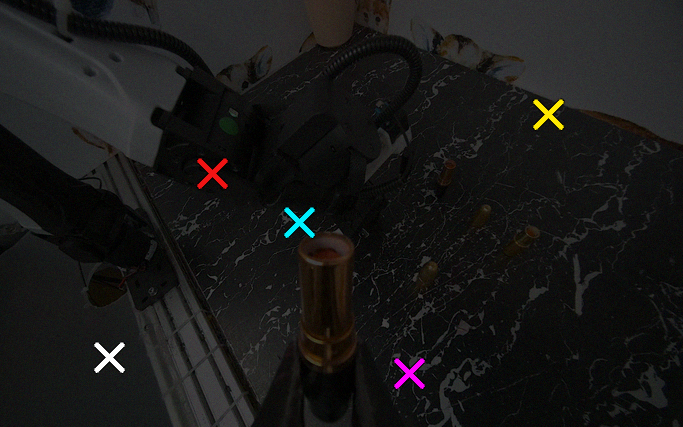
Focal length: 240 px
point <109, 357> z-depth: 37 cm
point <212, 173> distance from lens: 17 cm
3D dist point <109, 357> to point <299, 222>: 35 cm
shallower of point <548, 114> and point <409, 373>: point <409, 373>
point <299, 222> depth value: 43 cm
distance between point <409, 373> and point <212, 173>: 31 cm
